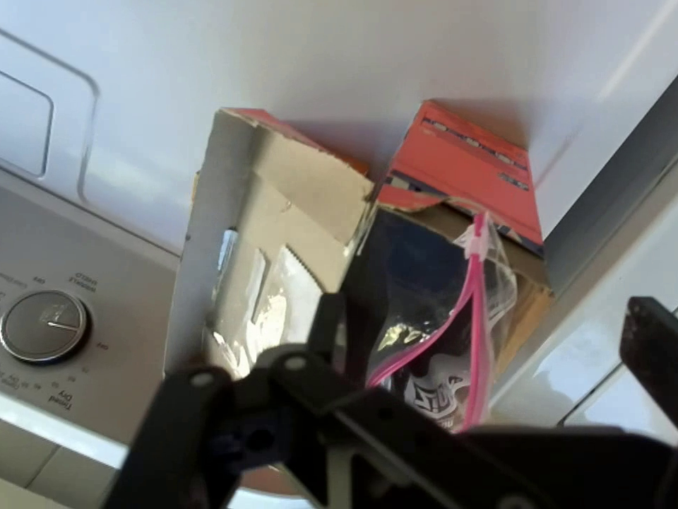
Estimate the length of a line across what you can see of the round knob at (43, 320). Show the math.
Real span ~ 6.5 cm
Endpoints: (43, 290), (43, 363)
Span in the image = 363 - 290 = 73 px
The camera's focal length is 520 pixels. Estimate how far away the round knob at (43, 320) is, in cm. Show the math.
Depth = focal length * real span / span in the image = 520 * 6.5 / 73 = 46.3 cm
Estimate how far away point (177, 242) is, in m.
0.538
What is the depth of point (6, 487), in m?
0.569
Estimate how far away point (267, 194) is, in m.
0.311
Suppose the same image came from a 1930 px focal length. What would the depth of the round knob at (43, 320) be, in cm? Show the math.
Depth = focal length * real span / span in the image = 1930 * 6.5 / 73 = 171.8 cm
